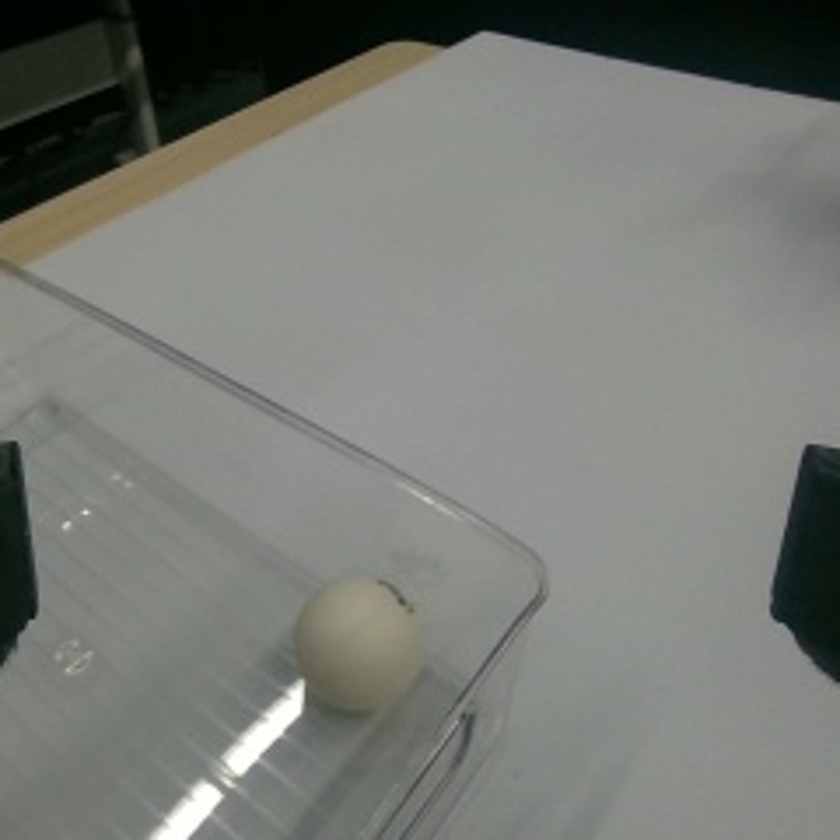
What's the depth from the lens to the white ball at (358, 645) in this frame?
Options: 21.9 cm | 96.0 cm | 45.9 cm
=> 21.9 cm
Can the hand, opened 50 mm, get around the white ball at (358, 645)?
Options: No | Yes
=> Yes
